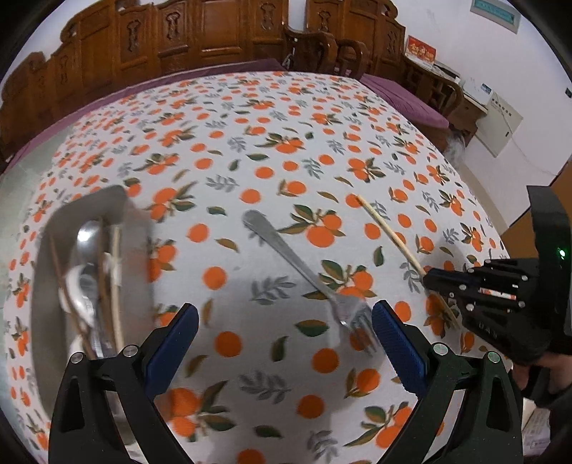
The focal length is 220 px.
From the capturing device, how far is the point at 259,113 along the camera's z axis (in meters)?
0.33

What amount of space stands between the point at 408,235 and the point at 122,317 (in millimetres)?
279

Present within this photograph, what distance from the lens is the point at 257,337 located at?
159 millimetres

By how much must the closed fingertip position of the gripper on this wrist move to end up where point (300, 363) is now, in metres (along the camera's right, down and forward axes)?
(0.012, 0.059, 0.022)

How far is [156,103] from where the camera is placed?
13.52 inches

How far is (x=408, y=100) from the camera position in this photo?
77.4 centimetres

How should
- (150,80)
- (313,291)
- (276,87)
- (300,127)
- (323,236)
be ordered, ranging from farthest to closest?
(150,80)
(276,87)
(300,127)
(323,236)
(313,291)

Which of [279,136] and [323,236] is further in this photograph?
[279,136]

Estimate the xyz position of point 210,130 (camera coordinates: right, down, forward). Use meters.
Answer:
(-0.114, -0.170, 0.288)

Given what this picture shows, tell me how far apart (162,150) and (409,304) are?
1.191ft

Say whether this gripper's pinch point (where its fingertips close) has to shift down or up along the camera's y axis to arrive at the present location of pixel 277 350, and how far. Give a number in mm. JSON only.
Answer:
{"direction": "down", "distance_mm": 48}

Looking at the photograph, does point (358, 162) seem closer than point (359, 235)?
No

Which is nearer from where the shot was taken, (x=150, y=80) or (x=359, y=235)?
(x=359, y=235)

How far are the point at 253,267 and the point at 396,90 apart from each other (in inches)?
48.00

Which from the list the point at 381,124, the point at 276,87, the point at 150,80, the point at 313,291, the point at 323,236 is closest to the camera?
the point at 313,291

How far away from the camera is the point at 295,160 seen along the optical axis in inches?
10.54

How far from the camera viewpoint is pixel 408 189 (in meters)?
0.27

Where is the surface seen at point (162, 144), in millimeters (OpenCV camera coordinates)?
(-182, -146, 266)

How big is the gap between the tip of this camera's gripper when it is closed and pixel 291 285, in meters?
0.05

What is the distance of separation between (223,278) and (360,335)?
0.414ft

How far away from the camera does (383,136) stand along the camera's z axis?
1.114ft

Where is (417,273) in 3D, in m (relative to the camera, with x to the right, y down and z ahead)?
(0.141, 0.032, 0.204)

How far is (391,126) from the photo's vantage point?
0.37 m

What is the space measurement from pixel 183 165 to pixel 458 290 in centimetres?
32.8

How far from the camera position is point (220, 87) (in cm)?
38.7

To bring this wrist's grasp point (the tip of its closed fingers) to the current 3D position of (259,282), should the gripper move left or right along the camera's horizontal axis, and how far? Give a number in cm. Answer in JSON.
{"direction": "left", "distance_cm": 2.2}

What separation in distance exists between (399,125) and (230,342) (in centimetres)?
50.2
